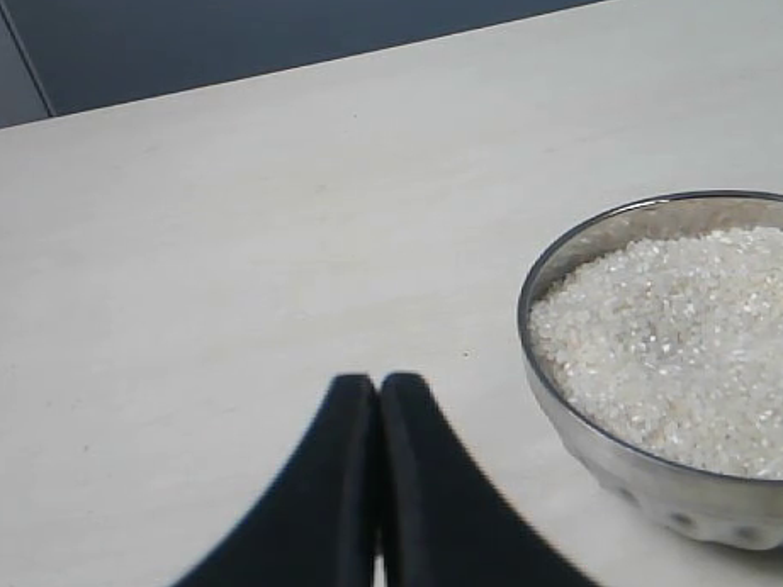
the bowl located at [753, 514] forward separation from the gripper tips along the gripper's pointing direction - 8.4 cm
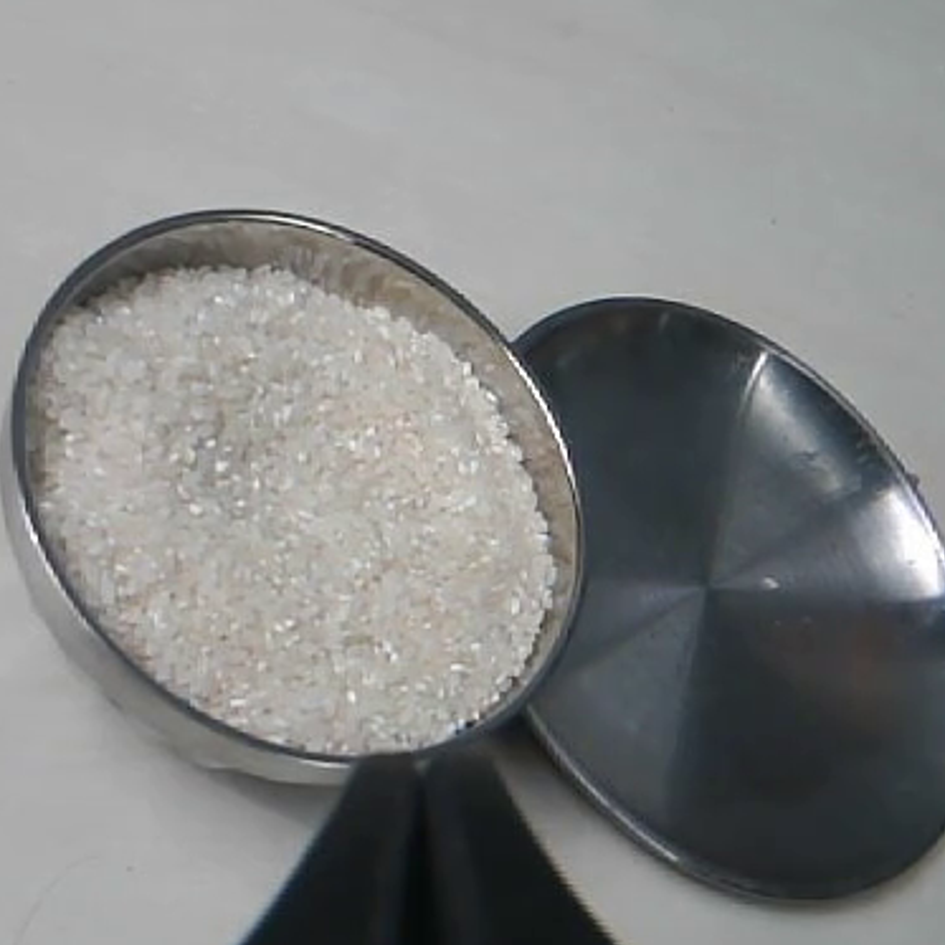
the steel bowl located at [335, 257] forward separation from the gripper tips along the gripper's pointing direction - 21.5 cm
